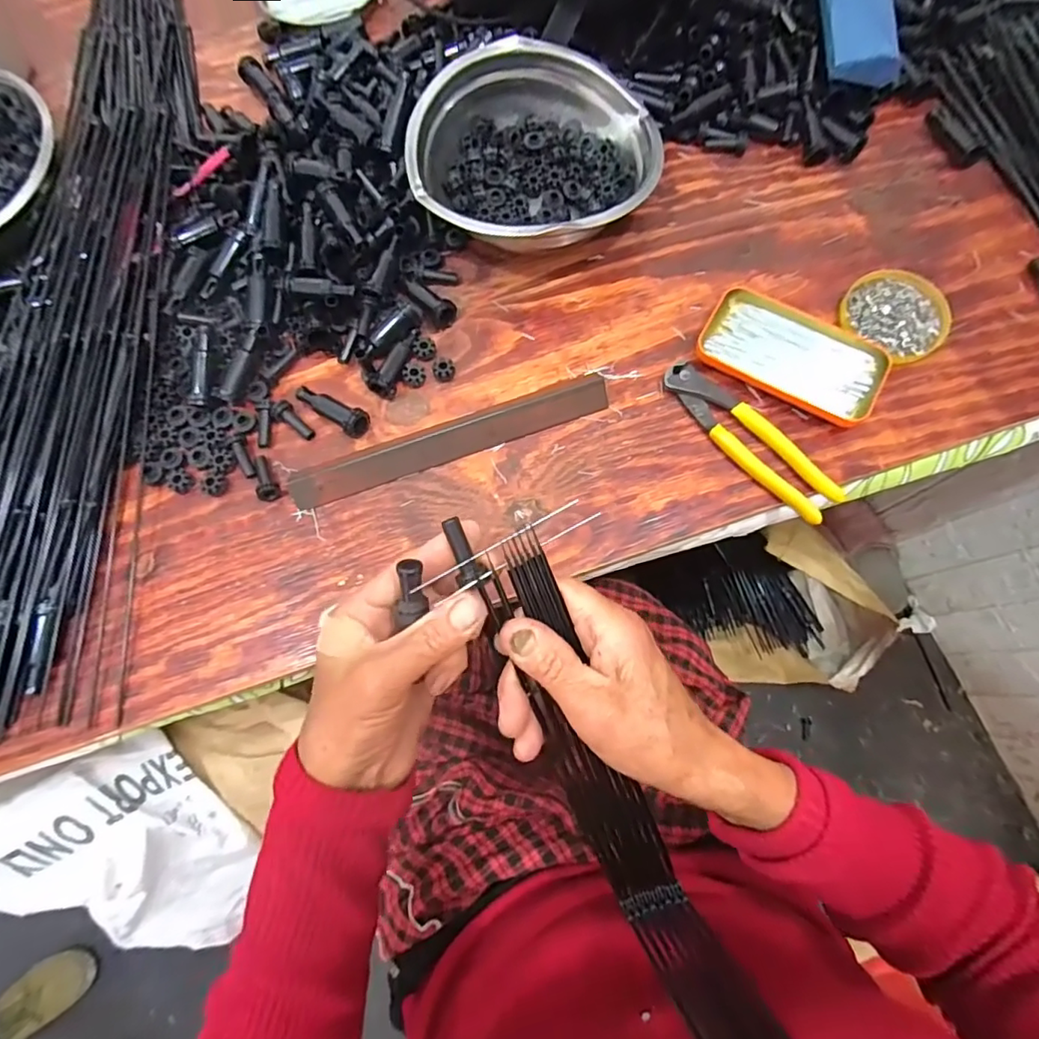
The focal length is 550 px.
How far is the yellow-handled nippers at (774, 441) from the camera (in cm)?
43.5
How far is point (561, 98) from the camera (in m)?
0.442
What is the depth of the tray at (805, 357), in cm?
44.9
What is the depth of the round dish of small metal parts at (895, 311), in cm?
46.0
